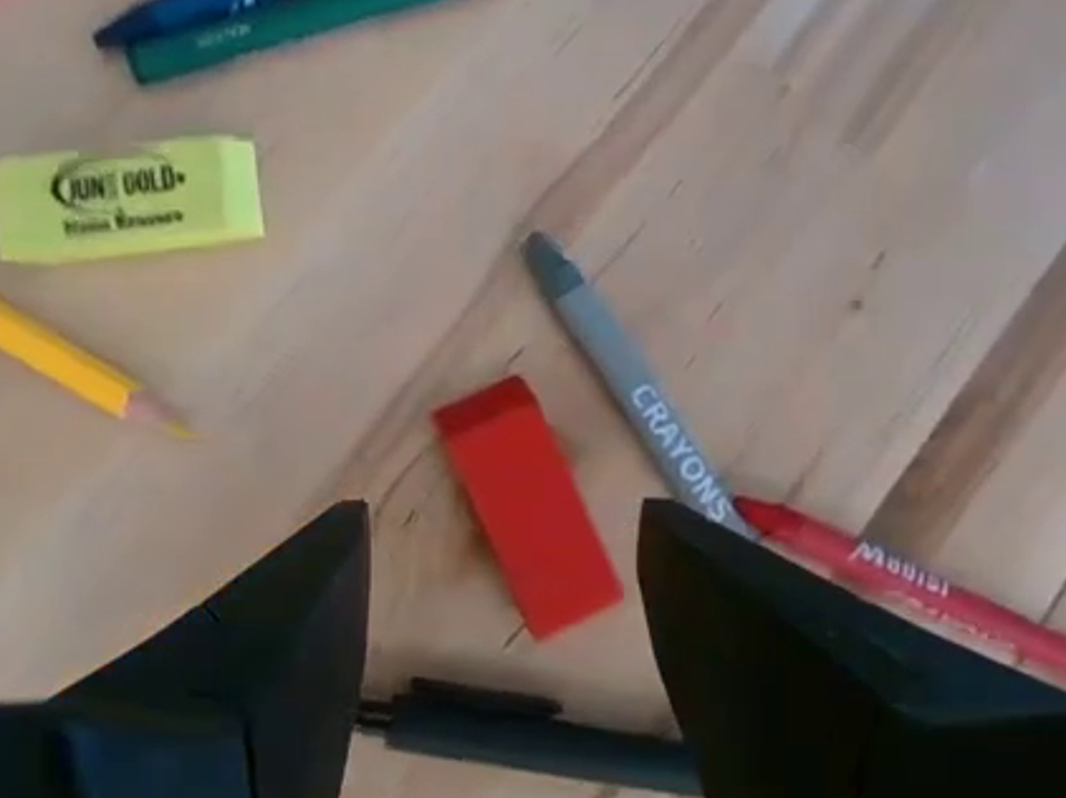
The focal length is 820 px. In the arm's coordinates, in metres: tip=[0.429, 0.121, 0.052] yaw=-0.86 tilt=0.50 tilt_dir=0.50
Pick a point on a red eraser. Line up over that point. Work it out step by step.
Red eraser: pixel (509, 463)
Where the gripper would land: (458, 520)
Gap right in the image: about 0.009 m
Gap up in the image: about 0.011 m
Image right, in the arm's axes = (cos(yaw), sin(yaw)) = (cos(-0.86), sin(-0.86)) = (0.652, -0.758)
Image up, in the arm's axes = (-sin(yaw), cos(yaw)) = (0.758, 0.652)
Move = gap right * image right + gap up * image up = 0.009 * (0.652, -0.758) + 0.011 * (0.758, 0.652) = (0.014, 0.000) m
Goal = tip + move = (0.429, 0.121) + (0.014, 0.000) = (0.443, 0.121) m
Length of the move = sqrt(0.014^2 + 0.000^2) = 0.014 m
Already lined up (within 0.02 m)? 0.014 < 0.02, so yes
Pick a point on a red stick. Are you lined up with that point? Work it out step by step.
Red stick: pixel (857, 559)
Where the gripper would land: (458, 520)
Gap right in the image: about 0.085 m
Gap up in the image: about -0.009 m
Image right, in the arm's axes = (cos(yaw), sin(yaw)) = (cos(-0.86), sin(-0.86)) = (0.652, -0.758)
Image up, in the arm's axes = (-sin(yaw), cos(yaw)) = (0.758, 0.652)
Move = gap right * image right + gap up * image up = 0.085 * (0.652, -0.758) + (-0.009) * (0.758, 0.652) = (0.049, -0.070) m
Goal = tip + move = (0.429, 0.121) + (0.049, -0.070) = (0.478, 0.051) m
Length of the move = sqrt(0.049^2 + (-0.070)^2) = 0.085 m
Lined up (within 0.02 m)? 0.085 >= 0.02, so no
